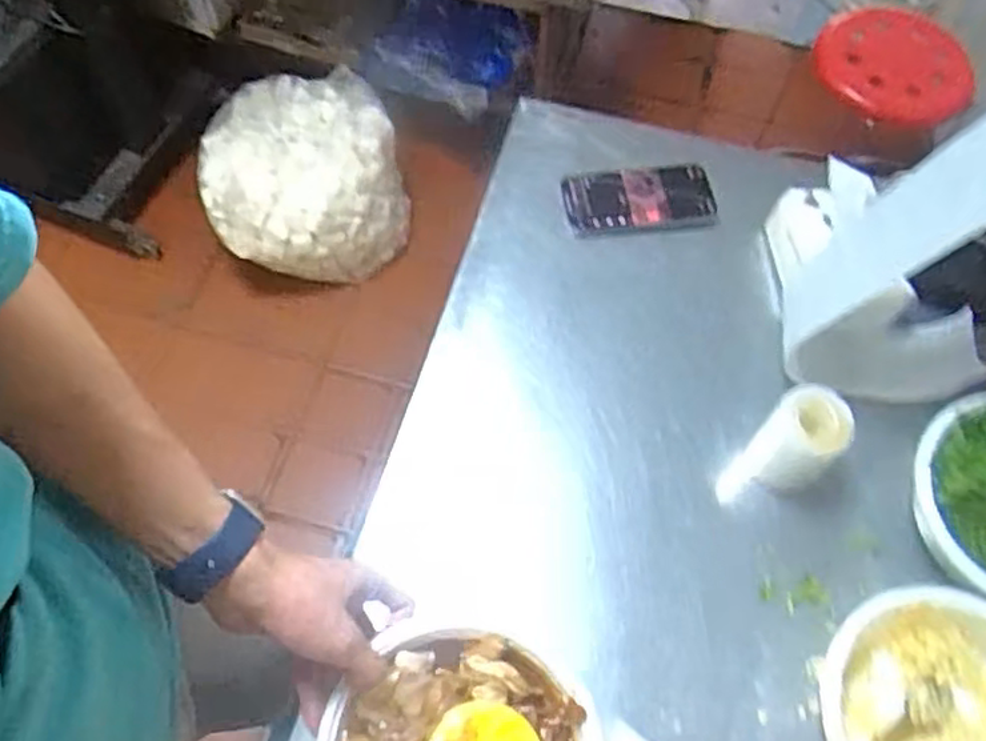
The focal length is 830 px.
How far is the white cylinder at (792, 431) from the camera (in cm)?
64.2
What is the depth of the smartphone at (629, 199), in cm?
79.7
